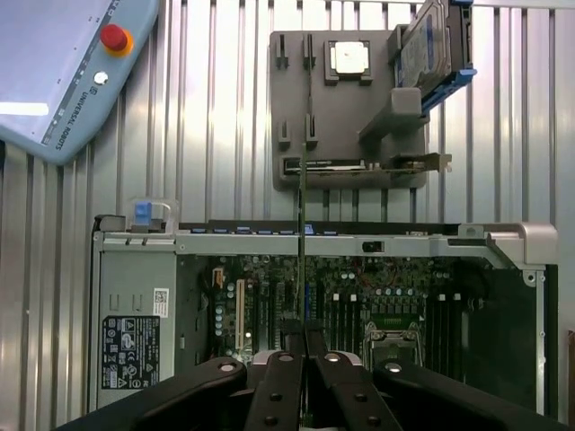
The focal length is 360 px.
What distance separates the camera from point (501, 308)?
0.374m

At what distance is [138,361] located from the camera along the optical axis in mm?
305

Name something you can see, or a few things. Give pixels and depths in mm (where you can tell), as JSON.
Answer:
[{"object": "motherboard", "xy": [359, 297], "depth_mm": 446}, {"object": "stick", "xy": [303, 242]}]

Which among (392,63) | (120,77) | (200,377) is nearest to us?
(200,377)

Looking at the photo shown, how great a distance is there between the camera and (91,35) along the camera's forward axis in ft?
1.447

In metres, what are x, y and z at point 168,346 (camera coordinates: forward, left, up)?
(0.307, 0.103, -0.111)

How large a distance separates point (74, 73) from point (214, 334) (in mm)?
373

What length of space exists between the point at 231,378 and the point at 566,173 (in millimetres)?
577

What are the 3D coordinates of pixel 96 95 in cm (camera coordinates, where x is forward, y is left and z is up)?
(43.5, 23.6, 15.4)

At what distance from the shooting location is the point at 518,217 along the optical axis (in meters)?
0.486

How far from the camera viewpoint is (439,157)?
1.173 ft

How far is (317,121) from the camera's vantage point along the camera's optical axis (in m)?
0.471

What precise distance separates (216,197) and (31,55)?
29.1cm

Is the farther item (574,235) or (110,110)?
(574,235)

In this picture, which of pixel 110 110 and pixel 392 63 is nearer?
pixel 110 110

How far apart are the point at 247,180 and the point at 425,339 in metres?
0.312

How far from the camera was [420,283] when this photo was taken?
0.458 meters

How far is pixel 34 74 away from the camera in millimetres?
441
